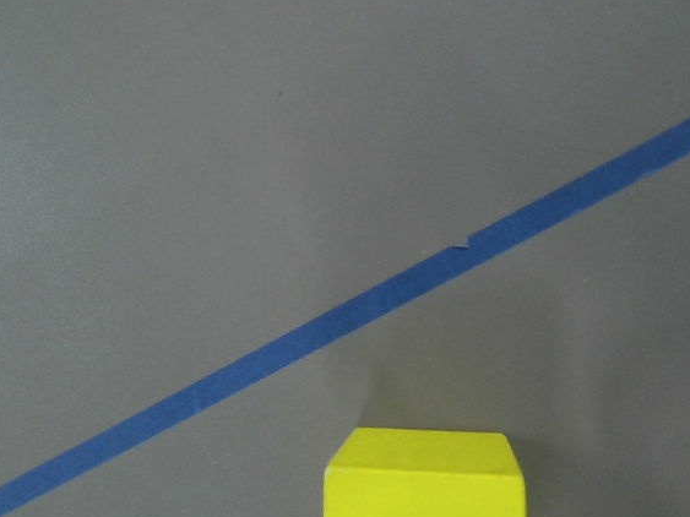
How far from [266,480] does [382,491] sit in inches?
2.70

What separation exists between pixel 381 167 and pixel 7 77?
0.499ft

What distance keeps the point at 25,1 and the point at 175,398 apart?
0.166 meters

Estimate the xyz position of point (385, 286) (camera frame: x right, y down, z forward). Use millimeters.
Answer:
(14, 9, 193)

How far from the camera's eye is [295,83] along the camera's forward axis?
0.667 ft

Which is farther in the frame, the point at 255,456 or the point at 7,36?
the point at 7,36

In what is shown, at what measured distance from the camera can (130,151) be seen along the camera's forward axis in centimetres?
21.2

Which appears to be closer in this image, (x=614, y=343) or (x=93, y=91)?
(x=614, y=343)

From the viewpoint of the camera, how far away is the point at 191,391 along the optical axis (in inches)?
7.94

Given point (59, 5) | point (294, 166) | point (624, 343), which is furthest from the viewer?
point (59, 5)

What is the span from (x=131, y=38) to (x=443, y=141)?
12.4cm

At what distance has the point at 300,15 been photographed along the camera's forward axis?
0.672 feet

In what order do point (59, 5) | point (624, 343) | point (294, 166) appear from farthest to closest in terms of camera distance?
1. point (59, 5)
2. point (294, 166)
3. point (624, 343)

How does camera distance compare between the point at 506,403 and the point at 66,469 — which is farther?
the point at 66,469

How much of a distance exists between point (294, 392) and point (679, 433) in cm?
12.3

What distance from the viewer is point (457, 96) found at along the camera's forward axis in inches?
7.62

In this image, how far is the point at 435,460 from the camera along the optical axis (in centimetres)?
15.0

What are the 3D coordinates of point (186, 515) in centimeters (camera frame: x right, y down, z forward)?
(-5.5, 9.0, 19.9)

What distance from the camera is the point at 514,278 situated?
0.186 metres

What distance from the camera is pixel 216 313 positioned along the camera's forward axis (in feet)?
0.663

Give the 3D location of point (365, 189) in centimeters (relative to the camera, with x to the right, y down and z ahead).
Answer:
(0.7, -2.4, 19.7)

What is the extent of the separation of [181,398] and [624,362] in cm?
14.9

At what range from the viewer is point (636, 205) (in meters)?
0.182
